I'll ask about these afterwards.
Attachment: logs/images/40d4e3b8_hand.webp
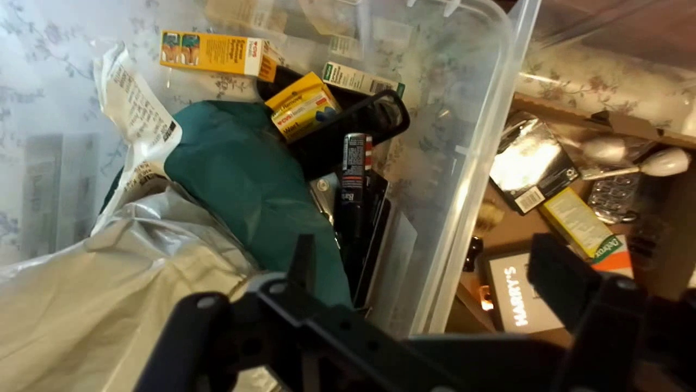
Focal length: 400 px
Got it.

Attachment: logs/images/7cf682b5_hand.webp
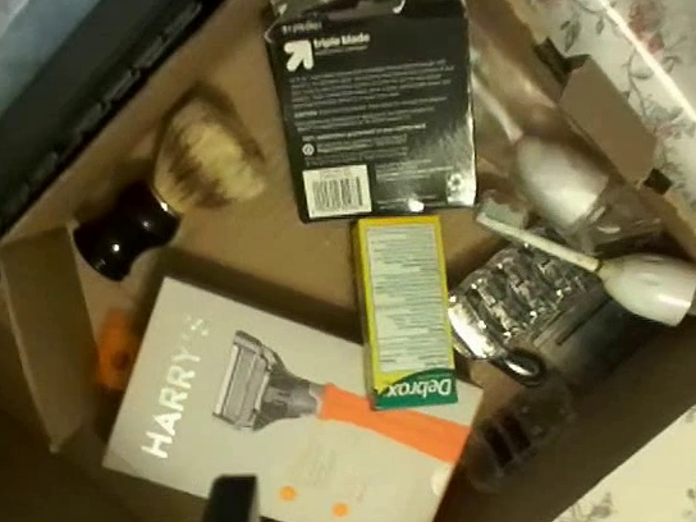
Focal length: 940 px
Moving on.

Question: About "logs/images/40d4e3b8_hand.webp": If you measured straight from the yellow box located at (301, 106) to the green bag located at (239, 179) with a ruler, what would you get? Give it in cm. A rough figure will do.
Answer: 23

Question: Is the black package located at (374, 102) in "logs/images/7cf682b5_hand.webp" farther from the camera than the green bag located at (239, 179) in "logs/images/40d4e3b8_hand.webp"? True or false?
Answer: True

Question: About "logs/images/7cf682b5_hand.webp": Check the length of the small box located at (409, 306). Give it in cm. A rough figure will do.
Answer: 10

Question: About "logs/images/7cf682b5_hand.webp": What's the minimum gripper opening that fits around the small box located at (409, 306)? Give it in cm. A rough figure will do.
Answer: 5

